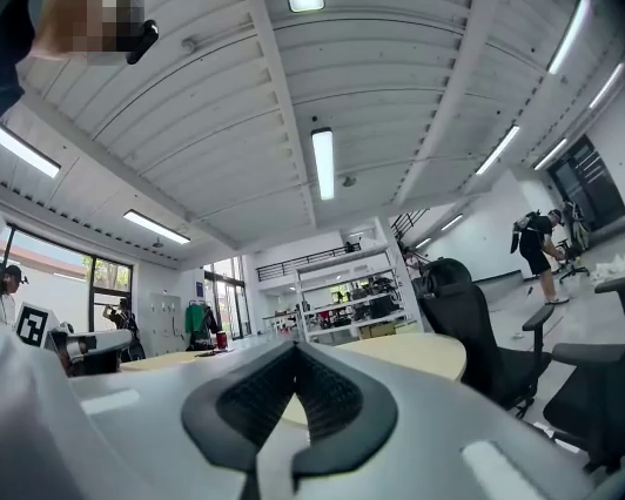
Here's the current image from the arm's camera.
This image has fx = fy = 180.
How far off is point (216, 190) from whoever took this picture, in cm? The camera is 222.8 cm from point (216, 190).
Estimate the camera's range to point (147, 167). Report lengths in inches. Estimated at 57.0 in.
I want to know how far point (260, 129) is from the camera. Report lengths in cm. I'd estimate 159.0 cm.
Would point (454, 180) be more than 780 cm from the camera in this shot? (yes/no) No.
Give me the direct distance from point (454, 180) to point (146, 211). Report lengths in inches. It's about 233.8 in.
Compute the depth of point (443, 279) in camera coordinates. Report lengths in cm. I'd estimate 73.1 cm.
